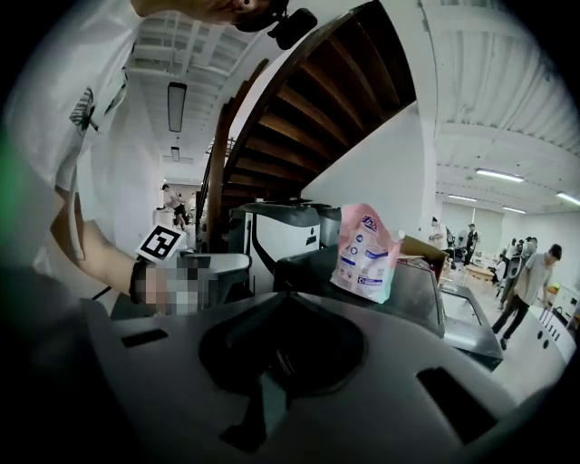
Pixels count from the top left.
For this image, is pixel 397,241 less than 55 centimetres away from the camera? Answer yes or no. -> yes
I'd like the distance from the camera to pixel 295,165. Round it. Tell me briefly. -> The camera is separated from pixel 295,165 by 176 centimetres.
What depth would a depth sensor at the camera report for pixel 384,269? Round it. Tell me briefly. -> The distance between the lens and pixel 384,269 is 31 centimetres.
When you look at this photo, can you tell me which of the two, pixel 300,191 or pixel 296,225, is positioned farther away from the camera that took it? Tell me briefly. -> Comparing pixel 300,191 with pixel 296,225, the object at greater depth is pixel 300,191.
how far away is pixel 384,269 from pixel 397,241
Round it. Tell me briefly. -> Pixel 397,241 and pixel 384,269 sit about 8 centimetres from each other.
Can you estimate how far pixel 300,191 is from pixel 296,225? Round it. Tell me briefly. -> Pixel 296,225 and pixel 300,191 are 161 centimetres apart.
